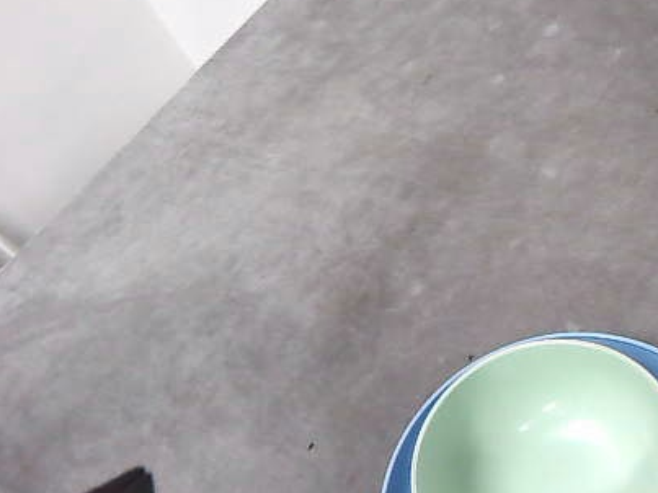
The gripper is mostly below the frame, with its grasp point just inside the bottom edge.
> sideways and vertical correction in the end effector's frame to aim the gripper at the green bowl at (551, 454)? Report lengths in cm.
The gripper should go 7.1 cm to the right and 15.2 cm down.
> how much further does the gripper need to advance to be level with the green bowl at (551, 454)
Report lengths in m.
0.253 m or so.
